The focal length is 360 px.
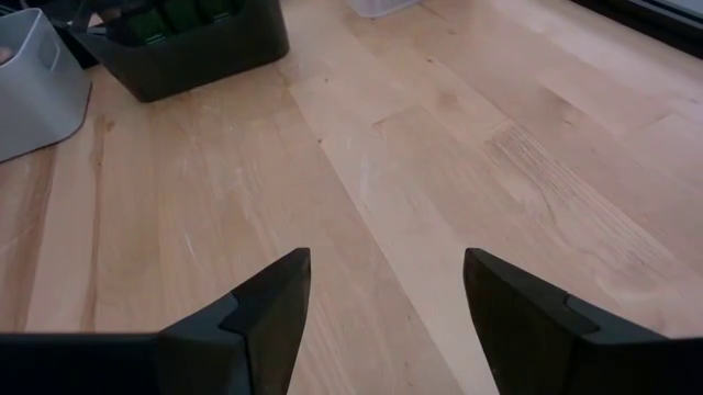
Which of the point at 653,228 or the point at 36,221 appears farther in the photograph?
the point at 36,221

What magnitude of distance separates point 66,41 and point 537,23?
0.535 m

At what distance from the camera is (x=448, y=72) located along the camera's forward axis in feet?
1.066

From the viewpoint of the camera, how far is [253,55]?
1.220 feet

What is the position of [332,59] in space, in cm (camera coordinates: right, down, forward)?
(-2.2, -14.7, 37.0)

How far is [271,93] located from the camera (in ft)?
1.150

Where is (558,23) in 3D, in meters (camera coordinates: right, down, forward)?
(0.202, -0.173, 0.343)

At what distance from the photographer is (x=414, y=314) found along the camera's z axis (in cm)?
19.8

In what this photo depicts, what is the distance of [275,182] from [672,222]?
260mm

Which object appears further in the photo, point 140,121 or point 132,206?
point 140,121

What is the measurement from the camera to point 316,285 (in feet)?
0.717

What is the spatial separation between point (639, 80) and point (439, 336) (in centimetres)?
26.4

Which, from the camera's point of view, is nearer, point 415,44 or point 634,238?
point 634,238

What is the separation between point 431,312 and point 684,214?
16.3 cm

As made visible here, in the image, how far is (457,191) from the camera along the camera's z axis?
24.4cm

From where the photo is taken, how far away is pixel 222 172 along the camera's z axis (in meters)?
0.294

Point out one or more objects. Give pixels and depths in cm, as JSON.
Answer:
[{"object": "table", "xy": [387, 258], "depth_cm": 22.2}, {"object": "dark tray", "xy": [188, 44], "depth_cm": 34.2}]

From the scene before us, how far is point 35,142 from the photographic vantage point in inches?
13.68
